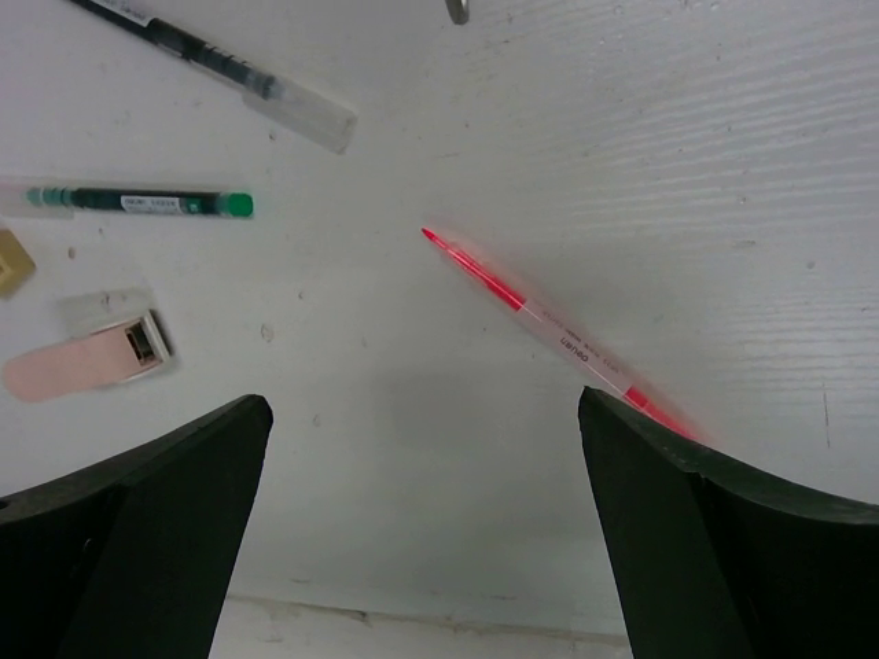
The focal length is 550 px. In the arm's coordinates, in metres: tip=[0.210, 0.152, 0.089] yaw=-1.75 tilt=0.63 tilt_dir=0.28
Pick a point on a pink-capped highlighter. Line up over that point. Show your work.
Pink-capped highlighter: at (541, 321)
Where the gripper would land: (481, 330)
Offset right in the image ≈ 0.022 m
Offset up in the image ≈ 0.005 m
Image right, in the arm's axes = (cos(yaw), sin(yaw)) = (cos(-1.75), sin(-1.75)) = (-0.178, -0.984)
Image up, in the arm's axes = (-sin(yaw), cos(yaw)) = (0.984, -0.178)
Move = offset right × image right + offset up × image up = 0.022 × (-0.178, -0.984) + 0.005 × (0.984, -0.178) = (0.001, -0.023) m
Target = tip + move = (0.210, 0.152) + (0.001, -0.023) = (0.211, 0.129) m
Length of the move = √(0.001² + (-0.023)²) = 0.023 m
Lined up to begin with (within 0.02 m)? 0.023 ≥ 0.02, so no
